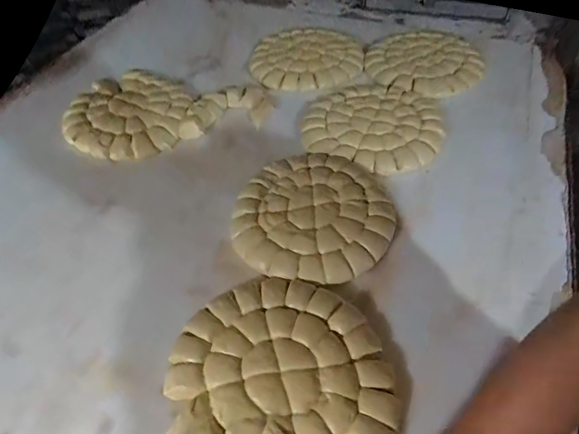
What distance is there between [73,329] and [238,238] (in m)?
0.268

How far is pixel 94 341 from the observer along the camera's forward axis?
1.870 ft

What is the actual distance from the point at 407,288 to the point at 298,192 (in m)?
0.235

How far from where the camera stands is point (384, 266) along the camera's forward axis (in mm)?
616

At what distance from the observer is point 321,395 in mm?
480

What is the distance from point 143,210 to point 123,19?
73.4cm

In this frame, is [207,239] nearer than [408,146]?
Yes

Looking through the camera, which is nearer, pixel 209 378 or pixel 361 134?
pixel 209 378

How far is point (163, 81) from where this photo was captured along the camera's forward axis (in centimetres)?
95.7

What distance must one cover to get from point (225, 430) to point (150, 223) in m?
0.357

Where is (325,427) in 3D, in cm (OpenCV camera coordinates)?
(4.1, 23.9, 46.1)

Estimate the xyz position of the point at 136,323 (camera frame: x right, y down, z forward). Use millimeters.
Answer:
(-224, 156, 593)

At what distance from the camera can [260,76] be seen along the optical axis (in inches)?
37.07

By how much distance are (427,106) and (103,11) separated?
186.0 centimetres

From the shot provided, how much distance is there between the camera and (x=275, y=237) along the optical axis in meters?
0.638

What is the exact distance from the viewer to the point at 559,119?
846mm

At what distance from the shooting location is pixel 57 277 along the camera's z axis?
0.618 m

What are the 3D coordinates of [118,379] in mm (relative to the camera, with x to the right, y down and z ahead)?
(-226, 214, 536)

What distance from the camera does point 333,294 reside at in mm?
583

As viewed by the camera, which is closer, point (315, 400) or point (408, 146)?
point (315, 400)

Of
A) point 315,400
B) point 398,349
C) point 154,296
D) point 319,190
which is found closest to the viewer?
point 315,400

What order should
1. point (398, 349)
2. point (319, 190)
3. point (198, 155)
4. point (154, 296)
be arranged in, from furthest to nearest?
point (198, 155) > point (319, 190) > point (154, 296) > point (398, 349)

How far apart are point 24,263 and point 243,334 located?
0.368 meters
